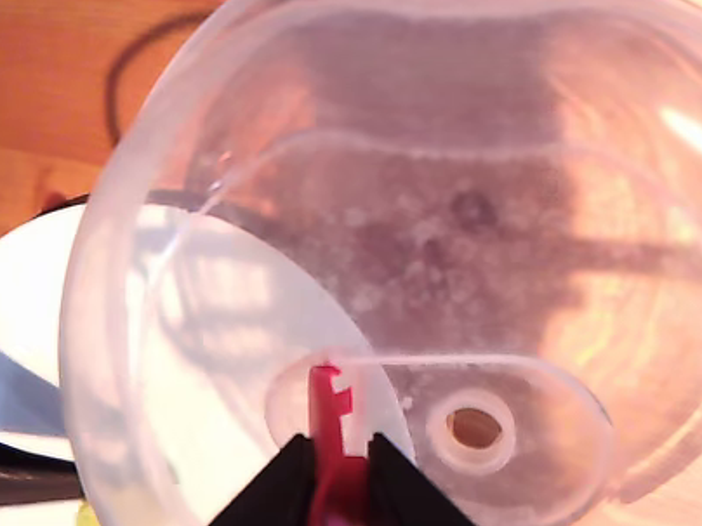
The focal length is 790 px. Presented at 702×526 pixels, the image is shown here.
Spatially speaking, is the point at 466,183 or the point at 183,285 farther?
the point at 466,183

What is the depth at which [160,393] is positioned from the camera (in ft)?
0.69

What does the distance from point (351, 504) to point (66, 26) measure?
230 mm

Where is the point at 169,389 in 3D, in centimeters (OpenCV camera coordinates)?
(-4.9, 3.4, 21.1)

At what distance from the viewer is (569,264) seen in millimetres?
248

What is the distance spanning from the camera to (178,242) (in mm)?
206

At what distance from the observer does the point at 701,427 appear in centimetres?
24.6

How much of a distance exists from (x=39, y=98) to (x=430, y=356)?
0.17 meters

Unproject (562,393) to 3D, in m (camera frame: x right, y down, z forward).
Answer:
(0.067, 0.042, 0.253)

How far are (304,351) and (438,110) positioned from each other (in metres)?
0.08

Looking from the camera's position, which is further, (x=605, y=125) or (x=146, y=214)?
(x=605, y=125)

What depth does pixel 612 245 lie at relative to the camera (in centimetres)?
24.6

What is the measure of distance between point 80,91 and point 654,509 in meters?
0.24

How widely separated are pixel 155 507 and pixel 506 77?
15.9 cm

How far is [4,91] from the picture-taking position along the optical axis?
0.29 m

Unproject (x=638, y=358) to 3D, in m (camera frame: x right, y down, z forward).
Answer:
(0.089, 0.030, 0.248)

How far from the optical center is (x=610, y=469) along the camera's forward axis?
253mm

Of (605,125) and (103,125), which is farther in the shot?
(103,125)

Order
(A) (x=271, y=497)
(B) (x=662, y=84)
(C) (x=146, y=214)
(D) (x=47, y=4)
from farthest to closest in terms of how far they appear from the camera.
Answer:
(D) (x=47, y=4)
(B) (x=662, y=84)
(C) (x=146, y=214)
(A) (x=271, y=497)

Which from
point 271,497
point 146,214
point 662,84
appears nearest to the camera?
point 271,497

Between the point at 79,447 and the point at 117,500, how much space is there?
1.8cm

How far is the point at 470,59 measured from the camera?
237mm

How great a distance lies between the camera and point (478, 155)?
0.25 m
